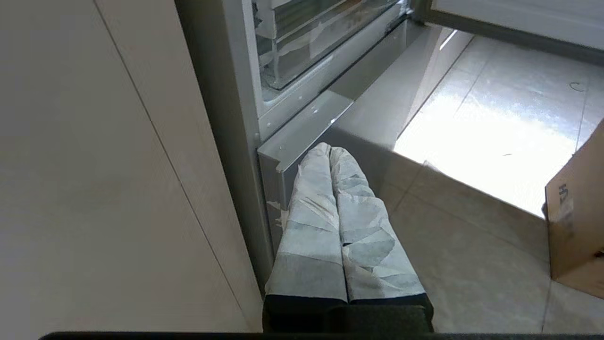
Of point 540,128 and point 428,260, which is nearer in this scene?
point 428,260

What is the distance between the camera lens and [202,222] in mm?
471

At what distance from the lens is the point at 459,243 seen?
1.152 m

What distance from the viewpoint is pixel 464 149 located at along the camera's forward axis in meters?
1.469

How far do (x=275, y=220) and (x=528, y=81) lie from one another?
2042 mm

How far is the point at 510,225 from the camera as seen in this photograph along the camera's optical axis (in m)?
1.208

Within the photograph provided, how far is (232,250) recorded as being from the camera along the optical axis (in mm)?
589

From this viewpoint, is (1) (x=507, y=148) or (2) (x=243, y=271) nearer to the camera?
(2) (x=243, y=271)

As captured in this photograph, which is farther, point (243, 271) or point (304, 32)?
point (243, 271)

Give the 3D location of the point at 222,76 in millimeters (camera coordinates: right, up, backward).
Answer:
(-94, 115, -361)

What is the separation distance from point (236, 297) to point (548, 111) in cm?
189.4

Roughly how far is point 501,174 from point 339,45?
120.3cm

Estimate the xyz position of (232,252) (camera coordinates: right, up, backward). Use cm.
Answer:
(-13.5, -15.2, -59.7)

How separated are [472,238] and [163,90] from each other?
1213 millimetres

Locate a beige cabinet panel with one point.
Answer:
(94, 165)

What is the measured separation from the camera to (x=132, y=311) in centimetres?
43.4

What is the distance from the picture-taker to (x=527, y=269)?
1090 mm

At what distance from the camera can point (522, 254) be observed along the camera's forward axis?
1127mm
